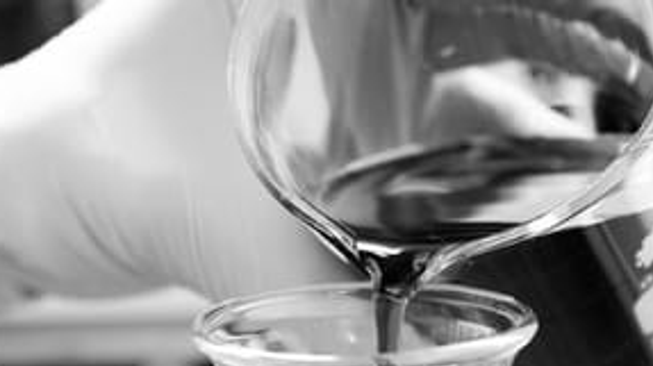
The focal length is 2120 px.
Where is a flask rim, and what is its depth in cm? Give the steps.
Location: (367, 364)
Opposite edges: (194, 337), (535, 328)
Size in pixels = sqrt((535 - 194)^2 + (337 - 328)^2) = 341 px
True size: about 5.6 cm
Distance from the camera = focal length * true size / size in pixels = 2120 * 5.6 / 341 = 34.8 cm
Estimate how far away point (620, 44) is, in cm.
44.0
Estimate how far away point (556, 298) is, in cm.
41.1
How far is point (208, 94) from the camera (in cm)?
47.0
